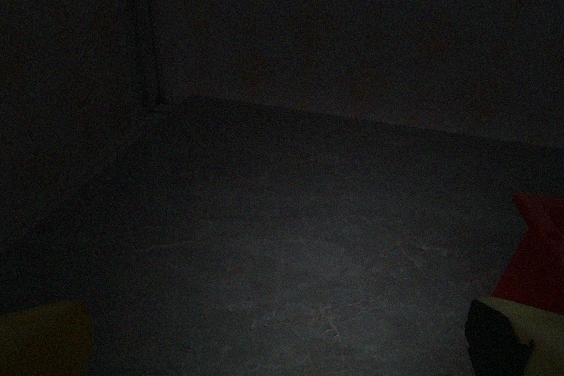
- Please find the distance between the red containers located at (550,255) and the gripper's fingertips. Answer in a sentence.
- That's about 0.151 metres.
